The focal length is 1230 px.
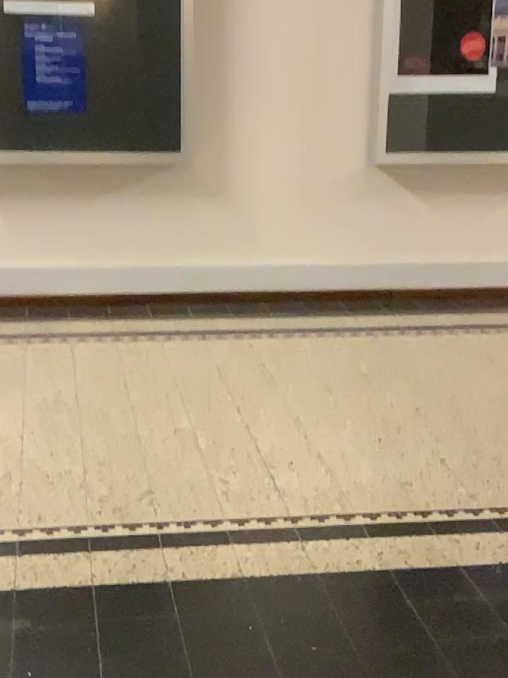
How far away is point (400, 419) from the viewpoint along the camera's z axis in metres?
4.49

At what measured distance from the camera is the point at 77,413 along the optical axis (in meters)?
4.50

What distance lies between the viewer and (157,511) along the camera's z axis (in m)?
3.64

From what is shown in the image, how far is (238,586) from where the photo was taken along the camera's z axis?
320cm

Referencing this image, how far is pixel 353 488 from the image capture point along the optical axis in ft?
12.7

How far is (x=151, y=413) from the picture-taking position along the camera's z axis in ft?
14.8

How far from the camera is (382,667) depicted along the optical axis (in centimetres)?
282

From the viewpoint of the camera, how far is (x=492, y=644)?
2936 millimetres
